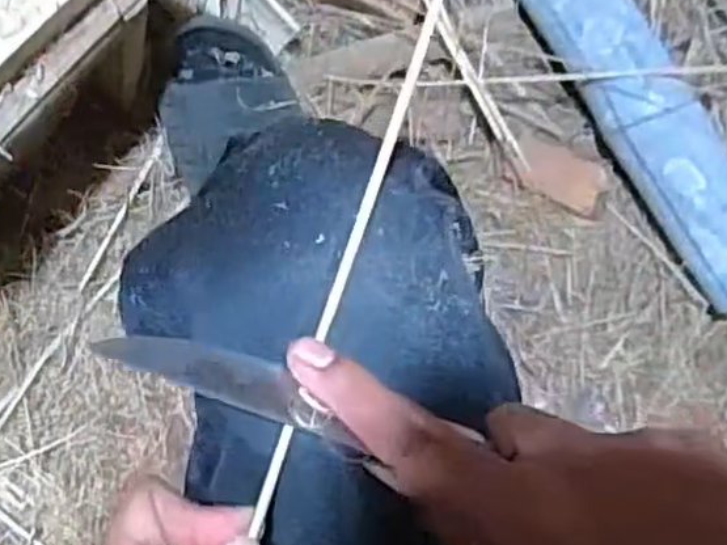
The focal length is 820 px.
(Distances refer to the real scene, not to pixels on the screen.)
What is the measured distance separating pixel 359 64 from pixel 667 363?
1.324ft

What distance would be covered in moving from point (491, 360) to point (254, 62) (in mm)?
486

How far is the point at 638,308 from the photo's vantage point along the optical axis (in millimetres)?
872

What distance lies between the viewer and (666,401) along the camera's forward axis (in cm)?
86.7

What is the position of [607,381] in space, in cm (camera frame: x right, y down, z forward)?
(21.1, 10.0, 85.1)

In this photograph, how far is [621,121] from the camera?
82.8 centimetres

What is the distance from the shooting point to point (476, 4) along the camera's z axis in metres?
0.874

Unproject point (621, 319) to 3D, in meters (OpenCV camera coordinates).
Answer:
(0.227, 0.042, 0.866)

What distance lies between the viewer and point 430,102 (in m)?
0.837

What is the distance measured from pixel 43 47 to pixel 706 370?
683 millimetres

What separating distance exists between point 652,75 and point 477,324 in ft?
1.952

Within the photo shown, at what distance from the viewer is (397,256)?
28.2cm

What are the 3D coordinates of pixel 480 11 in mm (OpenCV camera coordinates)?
(107, -265, 875)

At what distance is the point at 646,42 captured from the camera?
2.681 ft

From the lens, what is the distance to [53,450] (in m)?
0.701

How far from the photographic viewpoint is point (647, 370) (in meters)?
0.868
